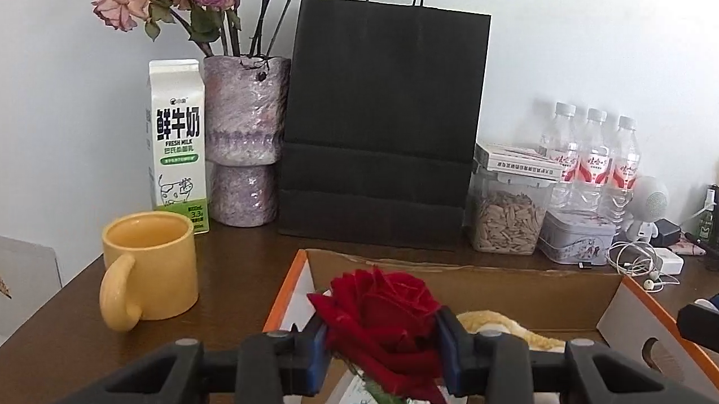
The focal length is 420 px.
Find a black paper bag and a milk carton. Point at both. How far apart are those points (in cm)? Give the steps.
Black paper bag: pixel (386, 83), depth ~ 52.7 cm
Milk carton: pixel (176, 126), depth ~ 47.7 cm
Gap across the image ~ 27.0 cm
Depth gap = 52.7 - 47.7 = 5.0 cm
Straight-line distance = sqrt(gap across the image**2 + depth gap**2) = sqrt(27.0**2 + 5.0**2) = 27.5 cm
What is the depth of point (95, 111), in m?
0.622
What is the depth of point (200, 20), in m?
0.475
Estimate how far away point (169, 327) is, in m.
0.342
